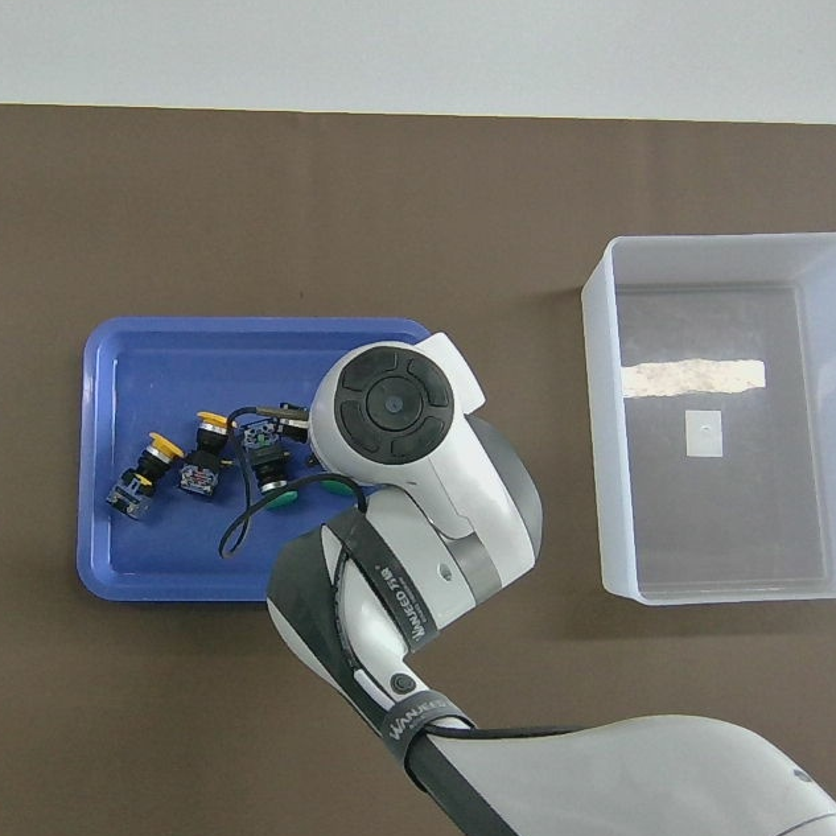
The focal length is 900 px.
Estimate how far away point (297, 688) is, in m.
0.853
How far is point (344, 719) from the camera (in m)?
0.850
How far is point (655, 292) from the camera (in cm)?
90.0
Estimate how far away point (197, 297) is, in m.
0.899
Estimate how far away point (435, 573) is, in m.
0.548
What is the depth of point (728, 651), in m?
0.859
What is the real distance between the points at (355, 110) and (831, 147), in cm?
49.1
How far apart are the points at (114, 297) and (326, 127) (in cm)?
28.0
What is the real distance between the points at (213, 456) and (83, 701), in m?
0.260
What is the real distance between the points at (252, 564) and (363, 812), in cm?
25.2
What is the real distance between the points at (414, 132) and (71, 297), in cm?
38.6
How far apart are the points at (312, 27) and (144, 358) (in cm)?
39.6
